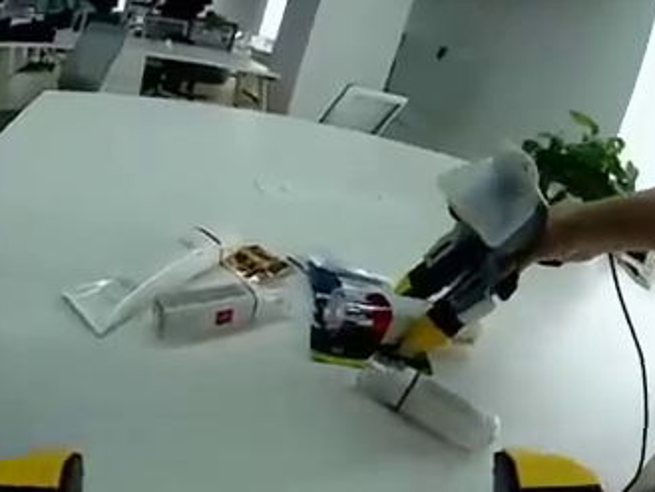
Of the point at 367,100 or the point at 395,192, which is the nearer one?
the point at 395,192

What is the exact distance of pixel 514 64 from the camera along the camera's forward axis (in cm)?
275.6

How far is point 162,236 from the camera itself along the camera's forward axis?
17.39 inches

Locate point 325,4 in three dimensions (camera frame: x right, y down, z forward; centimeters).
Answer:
(1.8, -168.2, 259.5)

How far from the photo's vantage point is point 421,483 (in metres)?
0.261

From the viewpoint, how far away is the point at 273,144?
88.4 centimetres

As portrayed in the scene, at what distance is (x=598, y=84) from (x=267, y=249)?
2770 millimetres

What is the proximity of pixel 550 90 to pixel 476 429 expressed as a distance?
294.6cm

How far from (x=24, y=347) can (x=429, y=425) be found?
1.044 feet

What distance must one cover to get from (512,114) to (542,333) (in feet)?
9.082

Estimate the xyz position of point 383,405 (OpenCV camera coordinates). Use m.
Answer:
(0.047, 0.127, 0.320)

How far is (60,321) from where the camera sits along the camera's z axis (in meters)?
0.282

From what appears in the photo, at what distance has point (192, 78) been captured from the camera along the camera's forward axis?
10.366 ft

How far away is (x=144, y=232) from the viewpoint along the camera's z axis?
0.436 m

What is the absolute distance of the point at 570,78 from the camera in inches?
93.72

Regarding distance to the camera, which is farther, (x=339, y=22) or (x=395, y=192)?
(x=339, y=22)

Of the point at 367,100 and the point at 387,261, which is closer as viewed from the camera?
the point at 387,261

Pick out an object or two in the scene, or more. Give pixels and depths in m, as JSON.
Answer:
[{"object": "white table", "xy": [144, 467], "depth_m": 0.209}]
